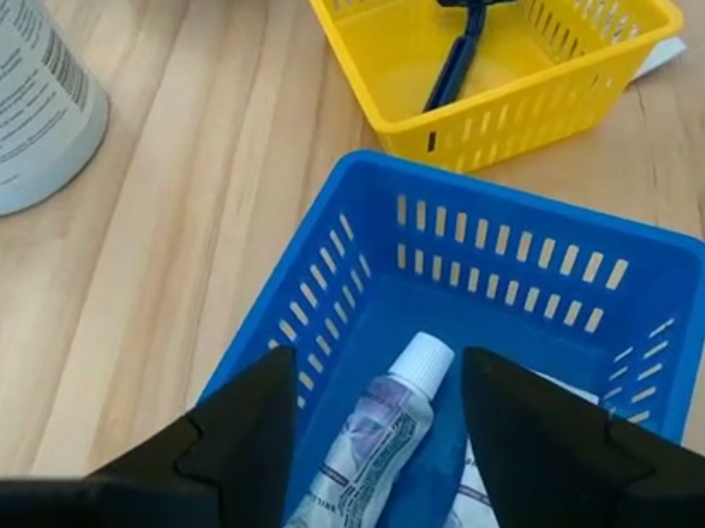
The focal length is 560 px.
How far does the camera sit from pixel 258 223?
0.249m

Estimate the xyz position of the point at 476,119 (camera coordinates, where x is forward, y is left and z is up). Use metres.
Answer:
(0.201, -0.044, 0.052)

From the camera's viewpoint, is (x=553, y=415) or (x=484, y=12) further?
(x=484, y=12)

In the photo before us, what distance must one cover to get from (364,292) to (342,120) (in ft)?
0.326

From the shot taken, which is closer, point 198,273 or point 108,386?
point 108,386

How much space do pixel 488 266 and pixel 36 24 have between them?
0.220 m

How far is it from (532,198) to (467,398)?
0.085m

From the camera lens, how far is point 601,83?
20.7 centimetres

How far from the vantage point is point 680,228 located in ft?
0.715

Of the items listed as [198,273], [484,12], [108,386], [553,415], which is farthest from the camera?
[484,12]

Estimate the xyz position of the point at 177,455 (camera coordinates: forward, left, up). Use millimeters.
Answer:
(64, 21, -22)

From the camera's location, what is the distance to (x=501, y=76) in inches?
10.47

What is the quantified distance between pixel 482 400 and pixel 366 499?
0.303ft

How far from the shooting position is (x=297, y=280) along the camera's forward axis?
0.565 feet

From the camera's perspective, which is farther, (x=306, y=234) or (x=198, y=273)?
(x=198, y=273)

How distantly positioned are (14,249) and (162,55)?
0.138 m

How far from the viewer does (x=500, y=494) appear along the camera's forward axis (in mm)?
88

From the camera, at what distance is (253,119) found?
11.11 inches

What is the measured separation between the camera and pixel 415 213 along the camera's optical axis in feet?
0.630

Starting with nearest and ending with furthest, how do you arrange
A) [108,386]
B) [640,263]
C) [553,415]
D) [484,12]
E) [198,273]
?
[553,415], [640,263], [108,386], [198,273], [484,12]

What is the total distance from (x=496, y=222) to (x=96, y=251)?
183 millimetres

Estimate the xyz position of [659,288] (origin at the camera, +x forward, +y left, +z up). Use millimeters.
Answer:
(163, -89, -7)

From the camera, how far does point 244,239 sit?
246 mm
